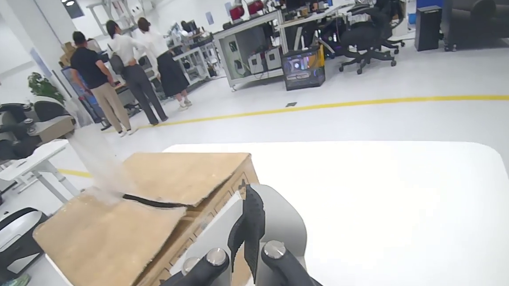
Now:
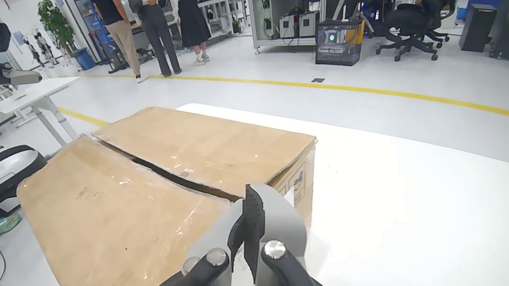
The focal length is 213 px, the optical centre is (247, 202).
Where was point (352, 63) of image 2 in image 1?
[319, 84]
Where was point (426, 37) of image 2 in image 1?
[382, 47]
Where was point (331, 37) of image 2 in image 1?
[296, 65]
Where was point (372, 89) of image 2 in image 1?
[341, 103]
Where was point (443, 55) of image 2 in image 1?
[401, 59]
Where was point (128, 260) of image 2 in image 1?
[119, 256]
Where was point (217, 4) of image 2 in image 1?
[192, 55]
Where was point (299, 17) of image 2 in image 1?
[265, 53]
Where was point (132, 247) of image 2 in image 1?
[122, 248]
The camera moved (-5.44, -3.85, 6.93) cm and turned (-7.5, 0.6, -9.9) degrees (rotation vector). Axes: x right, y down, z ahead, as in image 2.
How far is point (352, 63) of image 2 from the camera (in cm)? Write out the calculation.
In image 1: (319, 84)
Lens distortion: too large to triangulate
Depth ≈ 235.2 cm
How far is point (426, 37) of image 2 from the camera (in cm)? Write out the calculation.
In image 1: (382, 47)
Lens distortion: too large to triangulate
Depth ≈ 235.0 cm
